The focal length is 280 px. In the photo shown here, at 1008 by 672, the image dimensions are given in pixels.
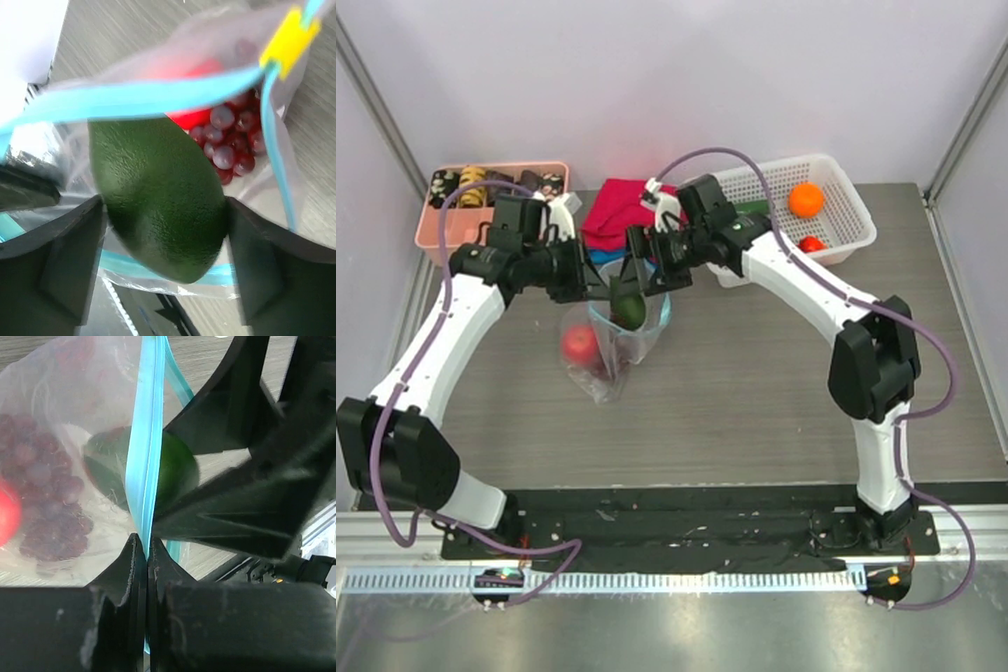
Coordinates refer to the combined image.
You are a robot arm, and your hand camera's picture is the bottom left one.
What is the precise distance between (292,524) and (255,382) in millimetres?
93

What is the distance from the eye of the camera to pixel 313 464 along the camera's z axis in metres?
0.11

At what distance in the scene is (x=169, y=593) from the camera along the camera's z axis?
40 millimetres

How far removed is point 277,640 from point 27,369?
1.084ft

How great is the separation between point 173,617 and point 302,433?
0.09 m

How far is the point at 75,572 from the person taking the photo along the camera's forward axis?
1.139ft

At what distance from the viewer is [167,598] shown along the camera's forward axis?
4.0 cm

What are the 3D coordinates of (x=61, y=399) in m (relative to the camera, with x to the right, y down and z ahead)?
(-0.120, -0.118, 0.303)

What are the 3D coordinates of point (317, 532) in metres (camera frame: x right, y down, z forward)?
(0.399, 0.076, 0.755)

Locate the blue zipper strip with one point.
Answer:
[145, 448]

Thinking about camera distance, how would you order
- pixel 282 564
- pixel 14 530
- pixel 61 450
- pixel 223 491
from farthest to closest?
pixel 282 564 → pixel 61 450 → pixel 14 530 → pixel 223 491

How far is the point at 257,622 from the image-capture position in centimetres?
3.2

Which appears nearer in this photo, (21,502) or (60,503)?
(21,502)

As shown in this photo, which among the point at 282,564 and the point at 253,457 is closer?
the point at 253,457

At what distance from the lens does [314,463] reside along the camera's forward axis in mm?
111

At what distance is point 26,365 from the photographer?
0.27 meters

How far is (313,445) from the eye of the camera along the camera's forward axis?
10.2cm

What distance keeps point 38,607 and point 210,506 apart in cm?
12.0
